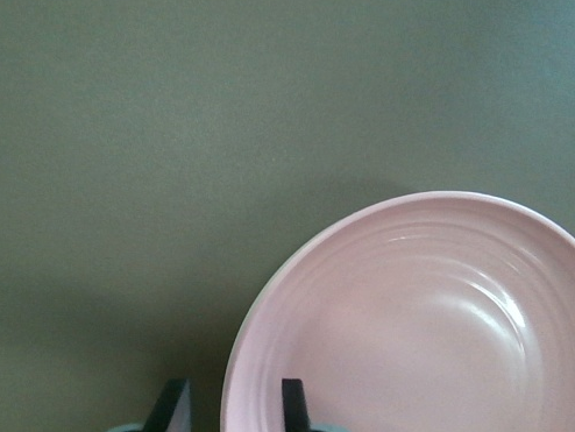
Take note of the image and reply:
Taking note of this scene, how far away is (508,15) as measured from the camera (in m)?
0.243

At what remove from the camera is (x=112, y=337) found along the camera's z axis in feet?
0.685

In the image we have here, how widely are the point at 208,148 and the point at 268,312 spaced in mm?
83

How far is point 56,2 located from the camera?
0.208 m

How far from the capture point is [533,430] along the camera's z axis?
0.222 m

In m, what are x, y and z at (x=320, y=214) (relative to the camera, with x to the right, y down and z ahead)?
(0.016, 0.000, 0.225)

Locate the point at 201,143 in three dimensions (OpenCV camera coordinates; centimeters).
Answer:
(-4.1, -3.5, 21.8)

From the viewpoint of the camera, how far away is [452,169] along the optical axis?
0.237 metres

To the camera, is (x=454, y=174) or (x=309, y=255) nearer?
(x=309, y=255)

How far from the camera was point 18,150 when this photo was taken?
204 mm

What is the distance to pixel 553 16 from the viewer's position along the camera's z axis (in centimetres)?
24.7

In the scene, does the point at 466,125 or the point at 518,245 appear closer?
the point at 518,245

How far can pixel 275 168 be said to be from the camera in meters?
0.223

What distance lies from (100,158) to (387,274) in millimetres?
146

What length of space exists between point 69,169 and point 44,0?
3.14 inches

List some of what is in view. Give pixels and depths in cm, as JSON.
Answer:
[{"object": "pink plate", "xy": [445, 358], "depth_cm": 22.0}]

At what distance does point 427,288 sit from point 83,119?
0.182 m
